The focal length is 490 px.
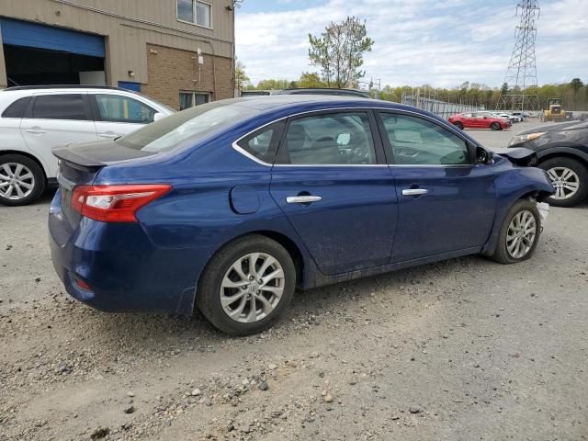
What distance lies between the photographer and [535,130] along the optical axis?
322 inches

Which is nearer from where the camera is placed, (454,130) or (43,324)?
(43,324)

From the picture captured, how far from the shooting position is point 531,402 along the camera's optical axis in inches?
105

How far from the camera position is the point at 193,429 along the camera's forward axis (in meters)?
2.42

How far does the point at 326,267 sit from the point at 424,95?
69.9m

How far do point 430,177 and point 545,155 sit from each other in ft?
15.6

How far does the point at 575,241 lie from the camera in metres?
5.82

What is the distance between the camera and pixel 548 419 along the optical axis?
100 inches

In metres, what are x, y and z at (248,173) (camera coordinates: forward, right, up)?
(3.11, -0.29, 0.30)

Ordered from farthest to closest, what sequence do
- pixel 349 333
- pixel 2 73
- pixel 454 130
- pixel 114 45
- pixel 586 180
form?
pixel 114 45, pixel 2 73, pixel 586 180, pixel 454 130, pixel 349 333

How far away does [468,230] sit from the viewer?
4.32 meters

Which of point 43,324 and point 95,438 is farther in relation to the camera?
point 43,324

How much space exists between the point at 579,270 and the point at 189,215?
397 cm

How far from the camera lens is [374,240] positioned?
146 inches

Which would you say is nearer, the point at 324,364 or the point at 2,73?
the point at 324,364

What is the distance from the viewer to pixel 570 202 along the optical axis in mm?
7707

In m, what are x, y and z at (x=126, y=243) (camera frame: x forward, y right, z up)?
(2.76, -0.95, -0.13)

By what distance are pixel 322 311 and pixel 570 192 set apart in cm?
582

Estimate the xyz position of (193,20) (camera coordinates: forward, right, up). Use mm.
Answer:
(18375, -3788, 7525)

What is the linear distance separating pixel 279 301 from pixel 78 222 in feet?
4.51

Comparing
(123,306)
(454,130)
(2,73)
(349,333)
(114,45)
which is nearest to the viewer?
(123,306)

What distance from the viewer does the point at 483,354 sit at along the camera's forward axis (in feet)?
10.4

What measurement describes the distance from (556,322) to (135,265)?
3.04 metres
